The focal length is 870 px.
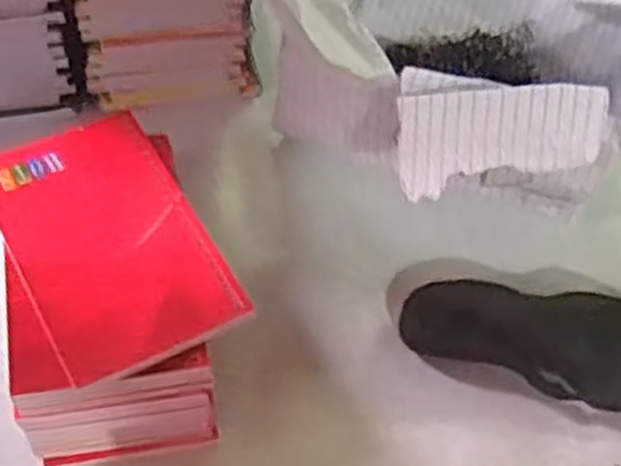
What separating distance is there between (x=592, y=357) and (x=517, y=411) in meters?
0.046

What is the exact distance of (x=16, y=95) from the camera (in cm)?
49.9

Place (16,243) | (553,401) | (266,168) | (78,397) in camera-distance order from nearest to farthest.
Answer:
(78,397)
(16,243)
(553,401)
(266,168)

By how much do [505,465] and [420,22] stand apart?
278 mm

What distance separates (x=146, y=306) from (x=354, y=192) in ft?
0.558

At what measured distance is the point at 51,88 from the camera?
1.640 feet

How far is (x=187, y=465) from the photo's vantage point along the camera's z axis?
391 mm

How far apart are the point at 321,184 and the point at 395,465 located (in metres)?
0.169

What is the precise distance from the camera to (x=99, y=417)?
35.3 centimetres

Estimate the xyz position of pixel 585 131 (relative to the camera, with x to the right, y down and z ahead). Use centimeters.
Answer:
(12.1, -4.4, 38.7)

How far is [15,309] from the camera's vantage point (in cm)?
36.4

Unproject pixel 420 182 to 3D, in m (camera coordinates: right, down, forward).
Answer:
(0.049, -0.023, 0.391)

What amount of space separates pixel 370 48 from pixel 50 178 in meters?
0.159

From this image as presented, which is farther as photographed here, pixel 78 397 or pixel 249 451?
pixel 249 451

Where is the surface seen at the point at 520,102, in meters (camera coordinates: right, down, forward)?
(0.092, -0.057, 0.387)

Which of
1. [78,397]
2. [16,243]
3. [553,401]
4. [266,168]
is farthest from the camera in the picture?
[266,168]

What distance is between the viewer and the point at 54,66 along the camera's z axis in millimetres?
487

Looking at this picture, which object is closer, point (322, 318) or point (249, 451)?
point (249, 451)

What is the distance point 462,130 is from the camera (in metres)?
0.389

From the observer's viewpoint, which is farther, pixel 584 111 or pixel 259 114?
pixel 259 114

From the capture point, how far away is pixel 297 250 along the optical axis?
0.463 m

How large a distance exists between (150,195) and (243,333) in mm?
84

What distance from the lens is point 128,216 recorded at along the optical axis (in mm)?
392
